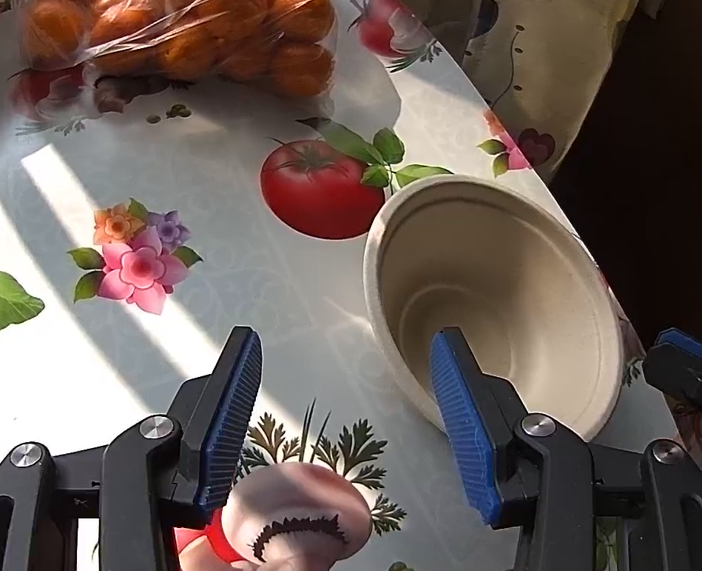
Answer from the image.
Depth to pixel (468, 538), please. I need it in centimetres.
17.6 centimetres
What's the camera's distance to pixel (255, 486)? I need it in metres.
0.160 metres
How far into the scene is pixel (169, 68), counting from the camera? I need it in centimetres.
22.2 centimetres
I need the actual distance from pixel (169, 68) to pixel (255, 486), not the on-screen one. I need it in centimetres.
21.8 centimetres
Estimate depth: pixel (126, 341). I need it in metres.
0.167 metres
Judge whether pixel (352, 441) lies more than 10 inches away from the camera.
no
